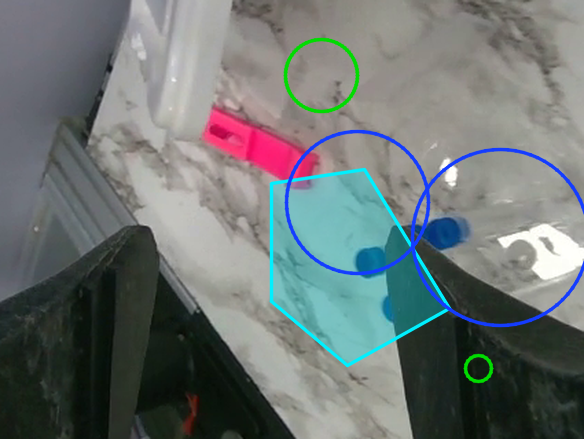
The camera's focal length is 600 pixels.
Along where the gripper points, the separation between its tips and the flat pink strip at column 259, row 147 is 19.4 cm.
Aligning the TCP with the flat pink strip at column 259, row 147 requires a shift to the left.
